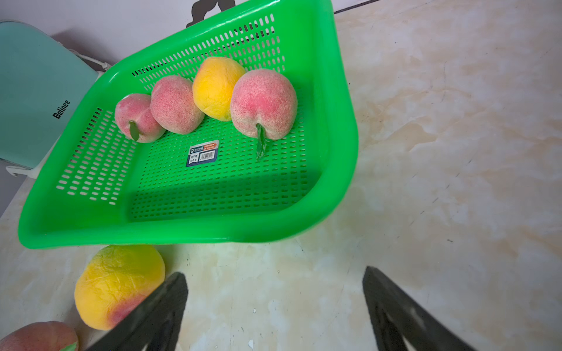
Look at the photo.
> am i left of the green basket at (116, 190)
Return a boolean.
false
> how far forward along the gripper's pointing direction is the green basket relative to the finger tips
around 20.0 cm
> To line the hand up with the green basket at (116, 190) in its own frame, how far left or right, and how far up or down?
25.4 cm to the left, then 7.8 cm down
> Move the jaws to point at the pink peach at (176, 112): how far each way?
14.0 cm to the left, then 3.2 cm up
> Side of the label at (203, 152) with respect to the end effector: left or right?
left
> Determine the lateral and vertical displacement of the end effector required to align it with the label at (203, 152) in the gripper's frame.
11.1 cm to the left, then 2.3 cm down
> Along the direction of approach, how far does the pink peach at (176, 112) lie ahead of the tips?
around 21.7 cm
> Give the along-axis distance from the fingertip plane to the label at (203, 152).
around 21.6 cm
